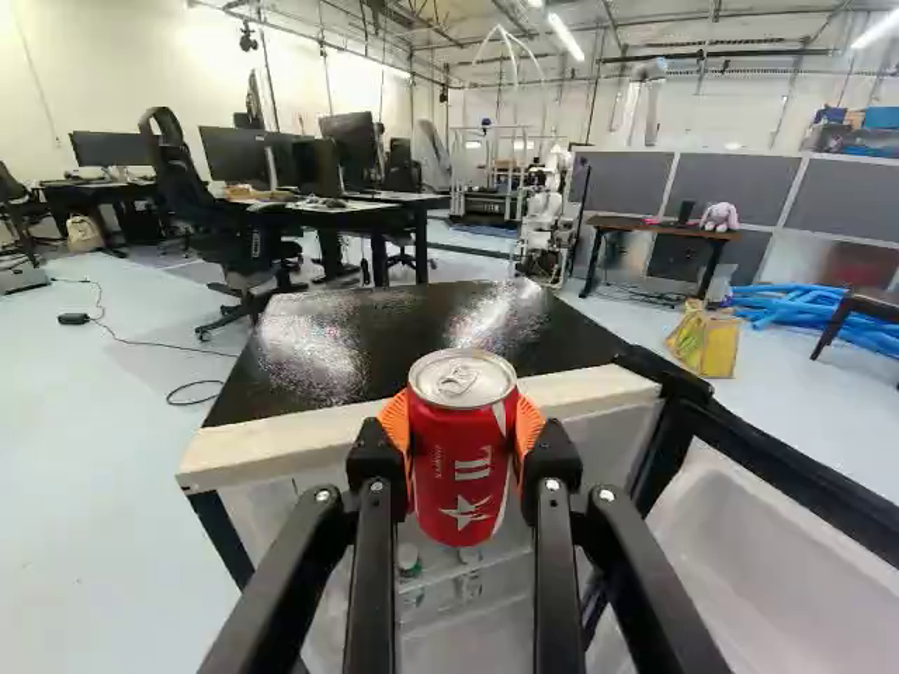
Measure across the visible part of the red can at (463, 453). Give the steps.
True size ≈ 10.8 cm
Opposite edges: (463, 350), (463, 545)
Size in the image = 545 - 350 = 195 px
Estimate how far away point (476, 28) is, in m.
5.985
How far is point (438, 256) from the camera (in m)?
4.202
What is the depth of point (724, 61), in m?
5.747
